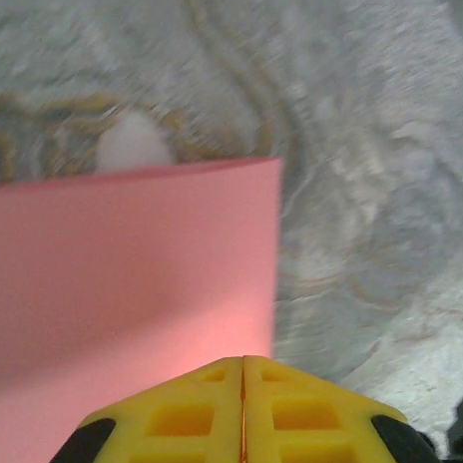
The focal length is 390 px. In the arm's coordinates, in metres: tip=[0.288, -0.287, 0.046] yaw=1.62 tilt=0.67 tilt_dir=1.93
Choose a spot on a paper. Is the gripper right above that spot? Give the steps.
Paper: at (65, 294)
Going straight down, the gripper lands at: (201, 345)
Gap right in the picture ≈ -0.032 m
Gap up in the picture ≈ 0.024 m
Picture right, in the arm's axes = (cos(yaw), sin(yaw)) = (cos(1.62), sin(1.62)) = (-0.049, 0.999)
Picture up, in the arm's axes = (-sin(yaw), cos(yaw)) = (-0.999, -0.049)
Move = gap right · picture right + gap up · picture up = -0.032 · (-0.049, 0.999) + 0.024 · (-0.999, -0.049) = (-0.022, -0.033) m
Goal = tip + move = (0.288, -0.287) + (-0.022, -0.033) = (0.266, -0.320) m
Length of the move = √((-0.022)² + (-0.033)²) = 0.040 m
Lined up (within 0.02 m)? 0.040 ≥ 0.02, so no
